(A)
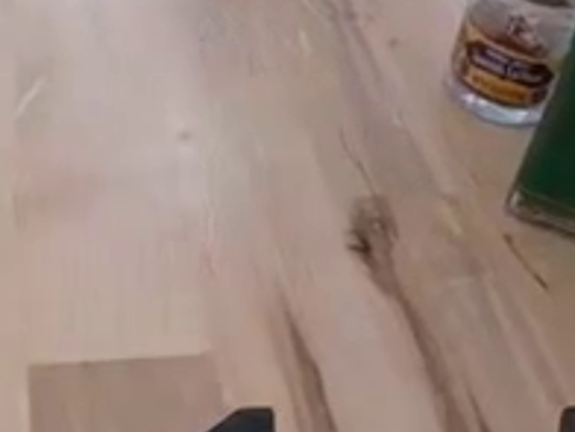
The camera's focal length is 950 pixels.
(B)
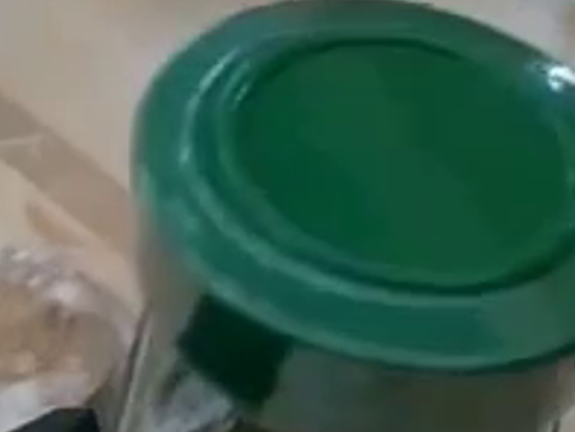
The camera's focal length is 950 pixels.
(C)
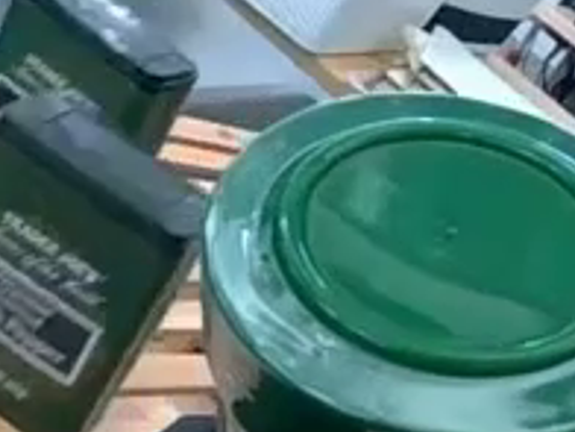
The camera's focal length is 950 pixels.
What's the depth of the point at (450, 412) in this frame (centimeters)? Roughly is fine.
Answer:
It's roughly 7 centimetres from the lens.
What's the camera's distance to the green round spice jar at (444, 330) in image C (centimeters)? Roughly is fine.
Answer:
Its depth is about 8 centimetres.
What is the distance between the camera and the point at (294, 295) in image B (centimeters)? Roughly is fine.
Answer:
That's 7 centimetres.
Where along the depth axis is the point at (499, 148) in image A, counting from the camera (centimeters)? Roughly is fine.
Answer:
It's about 32 centimetres away.
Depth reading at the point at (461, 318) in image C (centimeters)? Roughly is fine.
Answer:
Its depth is about 8 centimetres.
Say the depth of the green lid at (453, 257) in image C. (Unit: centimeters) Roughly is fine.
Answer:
The green lid at (453, 257) in image C sits about 8 centimetres away.
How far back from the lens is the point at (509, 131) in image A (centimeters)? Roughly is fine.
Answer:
33 centimetres from the camera.
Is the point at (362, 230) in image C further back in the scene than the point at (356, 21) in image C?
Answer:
No
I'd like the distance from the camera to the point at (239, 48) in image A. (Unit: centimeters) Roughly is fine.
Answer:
Approximately 34 centimetres.
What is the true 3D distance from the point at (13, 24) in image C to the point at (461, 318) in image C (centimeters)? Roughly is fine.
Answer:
Straight line: 26 centimetres.
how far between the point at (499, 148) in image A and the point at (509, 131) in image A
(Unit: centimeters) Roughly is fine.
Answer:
I'd say 1 centimetre.
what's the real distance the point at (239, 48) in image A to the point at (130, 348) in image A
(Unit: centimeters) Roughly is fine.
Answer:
The distance is about 14 centimetres.
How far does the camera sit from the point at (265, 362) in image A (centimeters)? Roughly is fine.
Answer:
Close to 24 centimetres.
